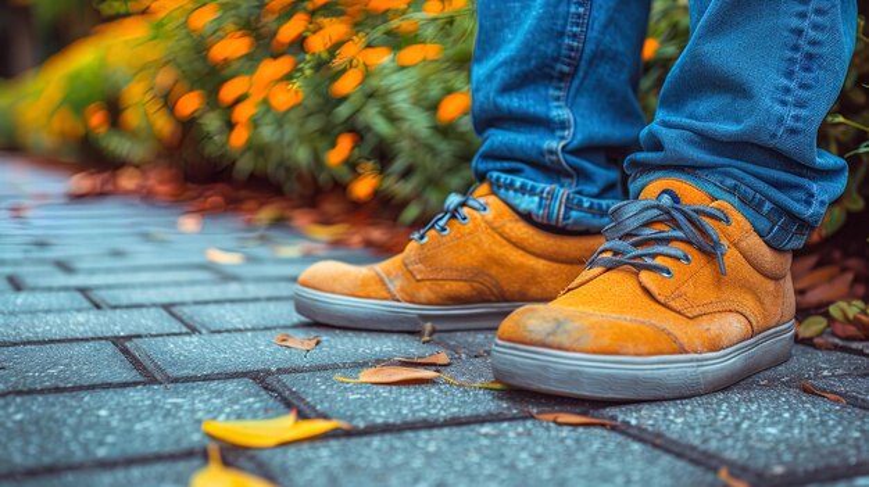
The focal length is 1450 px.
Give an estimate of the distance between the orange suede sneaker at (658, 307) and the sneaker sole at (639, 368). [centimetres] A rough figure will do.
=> Approximately 6 centimetres.
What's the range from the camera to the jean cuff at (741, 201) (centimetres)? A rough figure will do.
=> The depth is 104 centimetres.
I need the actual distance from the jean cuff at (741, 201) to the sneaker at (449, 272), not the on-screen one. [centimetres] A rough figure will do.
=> It's about 27 centimetres.
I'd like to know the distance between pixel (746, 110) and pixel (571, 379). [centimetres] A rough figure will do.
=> It comes to 23 centimetres.
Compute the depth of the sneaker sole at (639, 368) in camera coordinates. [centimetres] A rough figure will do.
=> Depth: 96 centimetres.
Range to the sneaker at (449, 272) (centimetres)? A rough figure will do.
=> Roughly 121 centimetres.
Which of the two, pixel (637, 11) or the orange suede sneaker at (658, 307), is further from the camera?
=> The farther one is pixel (637, 11).
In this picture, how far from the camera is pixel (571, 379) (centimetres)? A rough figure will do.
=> About 95 centimetres from the camera.
